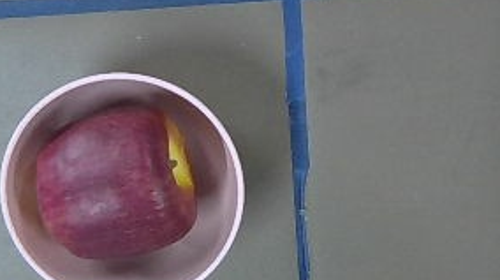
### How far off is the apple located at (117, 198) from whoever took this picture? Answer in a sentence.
The camera is separated from the apple located at (117, 198) by 39.3 cm.

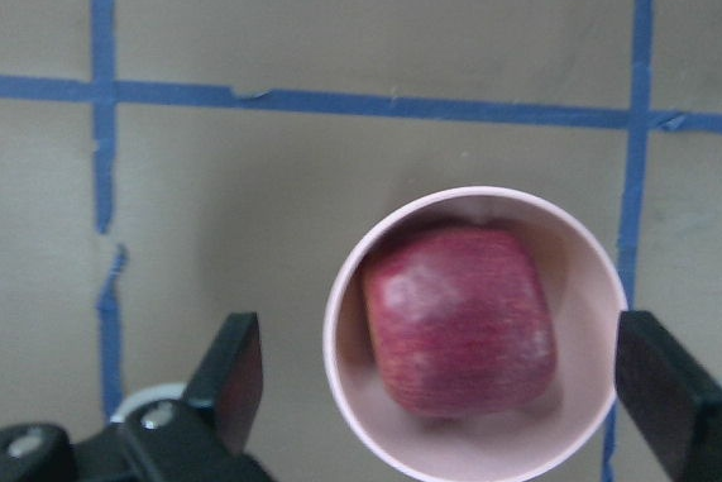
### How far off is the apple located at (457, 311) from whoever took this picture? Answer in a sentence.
The camera is separated from the apple located at (457, 311) by 21.5 cm.

